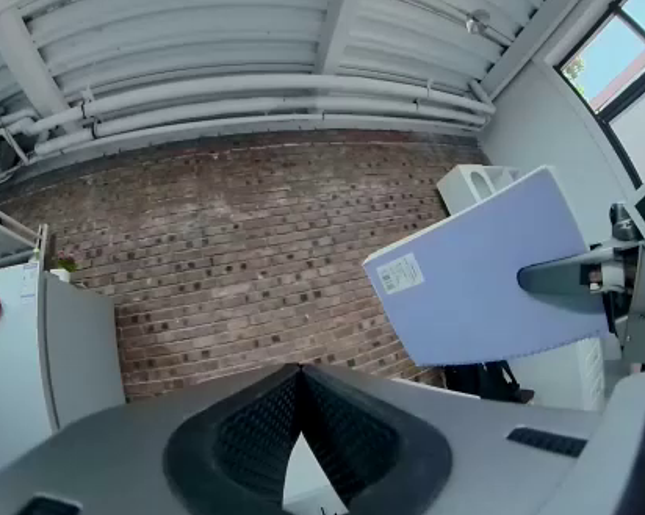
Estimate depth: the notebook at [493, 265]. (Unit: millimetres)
Roughly 239 mm.

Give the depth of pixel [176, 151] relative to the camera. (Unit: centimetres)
Roughly 133.7 cm.

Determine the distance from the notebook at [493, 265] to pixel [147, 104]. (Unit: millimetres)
Roughly 1741 mm.

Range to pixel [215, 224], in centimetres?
Roughly 126.8 cm.

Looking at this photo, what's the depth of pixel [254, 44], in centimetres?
Roughly 120.3 cm.

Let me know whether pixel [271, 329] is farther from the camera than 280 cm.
No.

